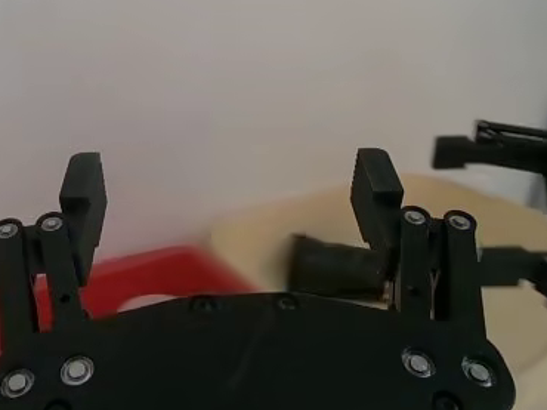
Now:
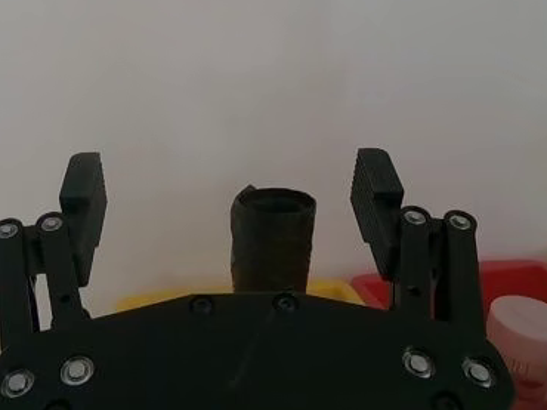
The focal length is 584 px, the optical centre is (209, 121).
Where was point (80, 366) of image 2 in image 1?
on the gripper
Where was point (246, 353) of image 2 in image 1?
on the gripper
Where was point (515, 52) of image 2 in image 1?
[154, 30]
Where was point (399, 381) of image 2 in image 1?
on the gripper
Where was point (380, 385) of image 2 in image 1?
on the gripper
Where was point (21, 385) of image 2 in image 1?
on the gripper
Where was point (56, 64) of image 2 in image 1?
out of view
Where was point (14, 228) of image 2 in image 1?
on the gripper
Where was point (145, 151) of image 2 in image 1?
out of view
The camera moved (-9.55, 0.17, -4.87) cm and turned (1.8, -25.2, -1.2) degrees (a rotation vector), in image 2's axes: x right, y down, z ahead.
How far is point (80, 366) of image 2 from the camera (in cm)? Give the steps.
In image 1: it moves with the camera, so can't triangulate
Estimated depth ≈ 10.6 cm
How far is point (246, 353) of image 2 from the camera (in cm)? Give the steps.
In image 1: it moves with the camera, so can't triangulate
Estimated depth ≈ 10.8 cm
